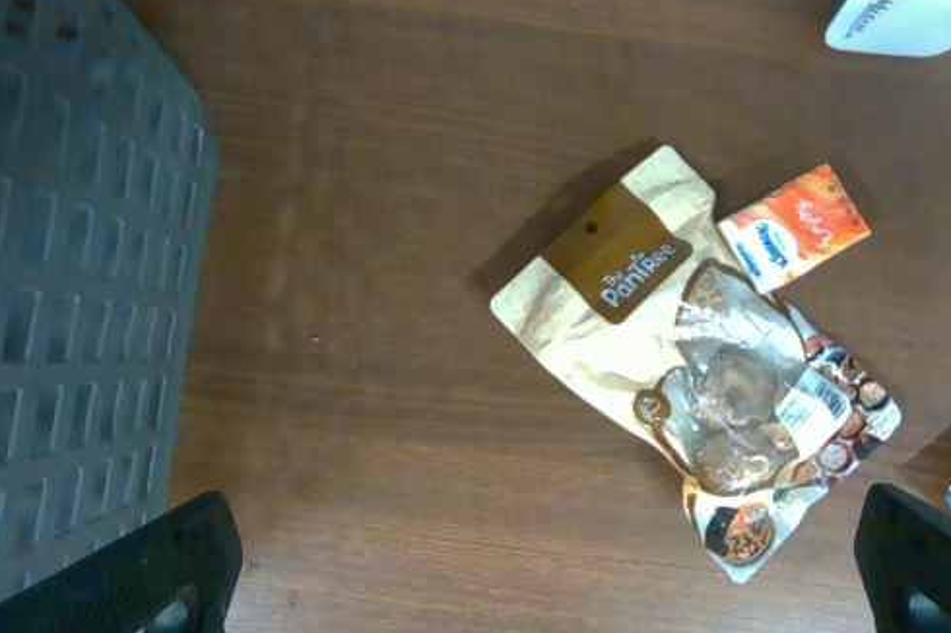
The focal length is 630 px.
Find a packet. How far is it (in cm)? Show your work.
Location: (635, 309)
Edge pixels: (576, 222), (821, 494)
Span in the image = sqrt((821 - 576)^2 + (494 - 222)^2) = 366 px
Physical span ≈ 22.0 cm
Depth = focal length * physical span / span in the image = 630 * 22.0 / 366 = 37.9 cm
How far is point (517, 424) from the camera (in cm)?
39.2
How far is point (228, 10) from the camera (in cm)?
41.1
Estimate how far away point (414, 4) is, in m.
0.416
